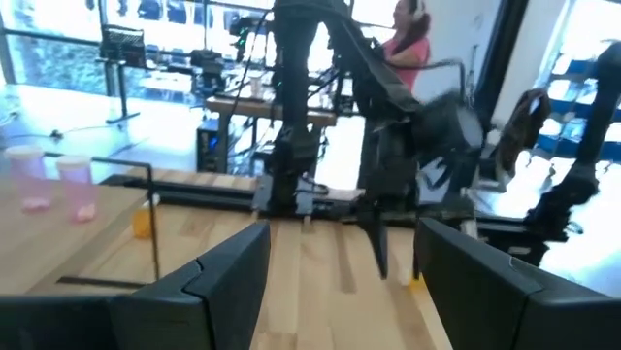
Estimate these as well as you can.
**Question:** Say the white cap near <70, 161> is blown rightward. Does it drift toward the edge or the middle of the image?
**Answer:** the middle

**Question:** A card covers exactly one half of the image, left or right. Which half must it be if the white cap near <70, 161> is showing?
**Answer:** right

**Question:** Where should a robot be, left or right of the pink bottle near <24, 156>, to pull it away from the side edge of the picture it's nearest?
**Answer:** right

